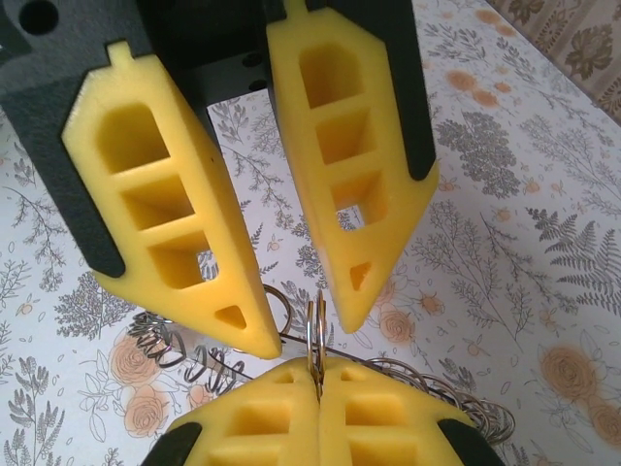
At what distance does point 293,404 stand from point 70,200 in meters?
0.054

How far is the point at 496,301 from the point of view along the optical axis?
0.332m

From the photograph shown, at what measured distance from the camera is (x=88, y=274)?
317 millimetres

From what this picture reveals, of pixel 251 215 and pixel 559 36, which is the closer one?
pixel 251 215

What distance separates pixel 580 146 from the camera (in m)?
0.447

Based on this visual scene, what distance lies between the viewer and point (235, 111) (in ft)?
1.418

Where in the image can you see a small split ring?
(316,329)

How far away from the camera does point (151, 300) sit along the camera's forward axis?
73mm

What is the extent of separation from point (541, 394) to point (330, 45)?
32.8 cm

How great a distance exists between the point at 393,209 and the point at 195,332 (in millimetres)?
260

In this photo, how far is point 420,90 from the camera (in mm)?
71

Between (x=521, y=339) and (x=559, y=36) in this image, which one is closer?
(x=521, y=339)

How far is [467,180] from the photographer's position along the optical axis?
404mm

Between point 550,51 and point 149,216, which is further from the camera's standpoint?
point 550,51

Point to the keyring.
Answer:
[177, 351]

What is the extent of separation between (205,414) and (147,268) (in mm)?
29

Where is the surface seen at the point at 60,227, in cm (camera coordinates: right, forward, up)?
(-22.7, 33.8, 0.5)

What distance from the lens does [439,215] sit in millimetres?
377

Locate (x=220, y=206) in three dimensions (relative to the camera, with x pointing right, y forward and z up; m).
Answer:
(-0.018, 0.073, 0.005)
